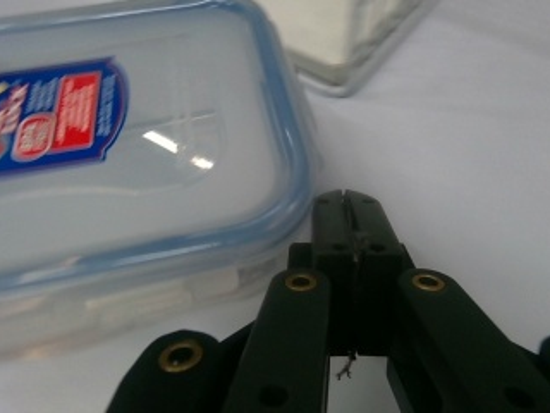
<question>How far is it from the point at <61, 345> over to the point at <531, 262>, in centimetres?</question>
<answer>15.0</answer>
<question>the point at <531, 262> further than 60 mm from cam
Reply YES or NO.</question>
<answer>YES</answer>
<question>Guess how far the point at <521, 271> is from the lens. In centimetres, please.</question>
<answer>11.6</answer>
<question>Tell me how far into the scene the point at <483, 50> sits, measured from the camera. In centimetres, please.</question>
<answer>17.0</answer>
